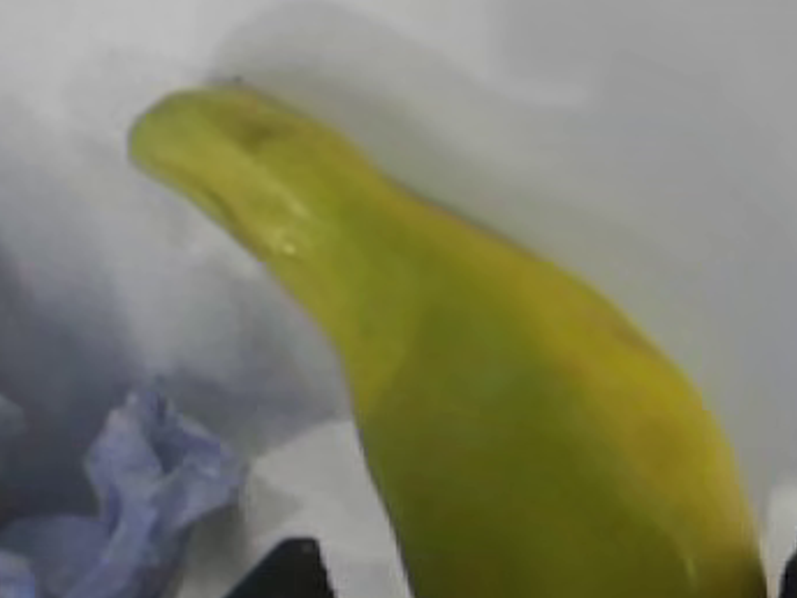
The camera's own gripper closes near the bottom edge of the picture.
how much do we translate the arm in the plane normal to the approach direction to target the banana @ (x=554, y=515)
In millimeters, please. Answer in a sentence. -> The move is 1 mm to the right and 15 mm up.
